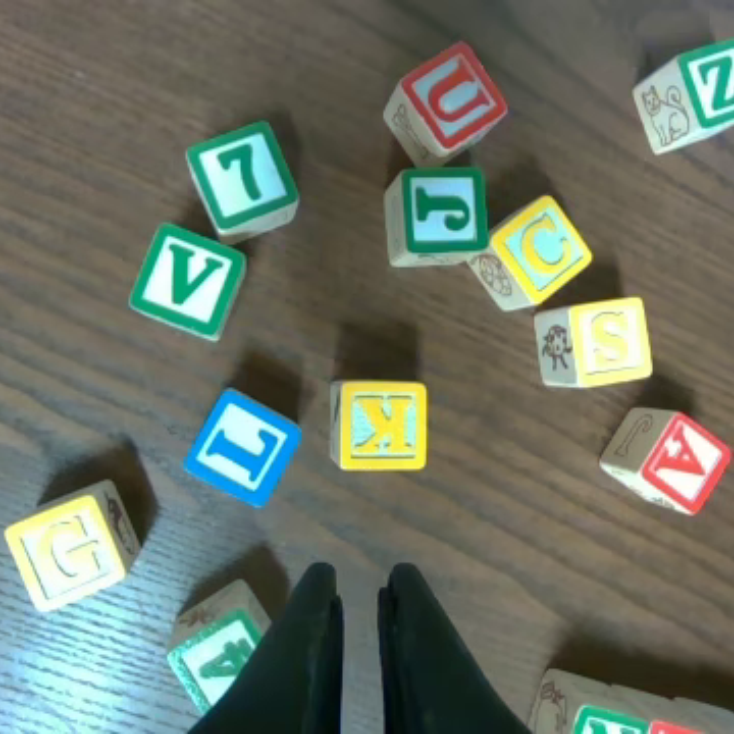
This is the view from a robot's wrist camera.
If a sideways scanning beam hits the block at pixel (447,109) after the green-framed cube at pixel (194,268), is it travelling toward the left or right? right
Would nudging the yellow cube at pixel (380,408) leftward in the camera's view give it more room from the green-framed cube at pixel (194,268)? no
